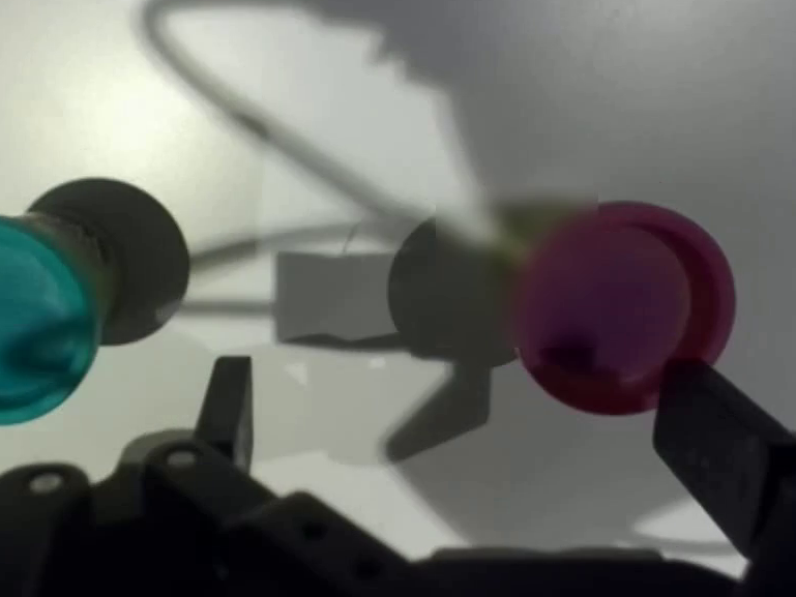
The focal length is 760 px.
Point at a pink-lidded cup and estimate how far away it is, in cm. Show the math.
Location: (626, 280)
Edge pixels: (531, 375), (710, 236)
Apparent span = √((710 - 531)² + (375 - 236)²) = 227 px
Real span ≈ 5.1 cm
Distance from the camera = focal length · real span / apparent span = 760 · 5.1 / 227 = 17.1 cm
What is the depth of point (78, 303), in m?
0.179
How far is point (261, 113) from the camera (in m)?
0.219
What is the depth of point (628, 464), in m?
0.249
